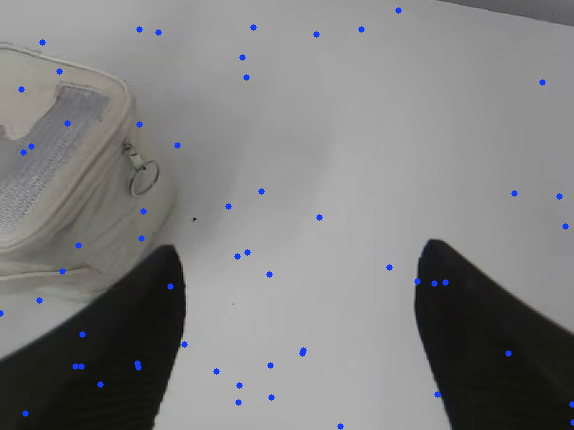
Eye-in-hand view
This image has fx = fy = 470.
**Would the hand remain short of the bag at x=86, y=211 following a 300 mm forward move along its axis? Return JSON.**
{"estimate": false}

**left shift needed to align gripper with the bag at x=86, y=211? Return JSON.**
{"estimate": true}

